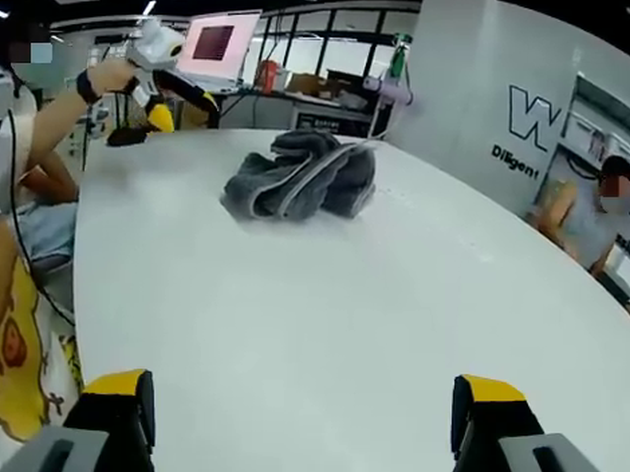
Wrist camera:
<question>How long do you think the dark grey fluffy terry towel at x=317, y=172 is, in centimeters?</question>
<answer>about 22.2 cm</answer>
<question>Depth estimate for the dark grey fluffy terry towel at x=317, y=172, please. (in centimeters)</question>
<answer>about 39.8 cm</answer>
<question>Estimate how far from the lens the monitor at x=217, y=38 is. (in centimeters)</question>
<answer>about 65.7 cm</answer>
